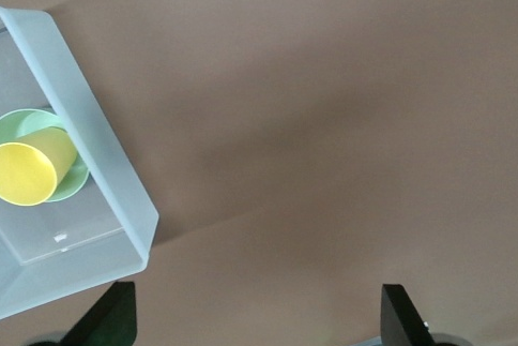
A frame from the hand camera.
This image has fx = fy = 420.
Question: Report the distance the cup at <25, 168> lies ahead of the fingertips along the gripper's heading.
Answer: 28.9 cm

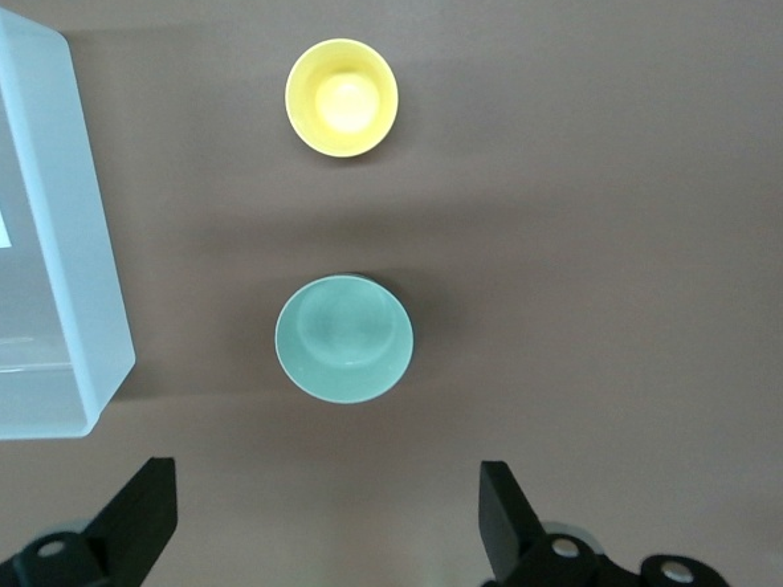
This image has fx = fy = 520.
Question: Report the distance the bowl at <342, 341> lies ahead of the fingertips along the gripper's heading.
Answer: 32.6 cm

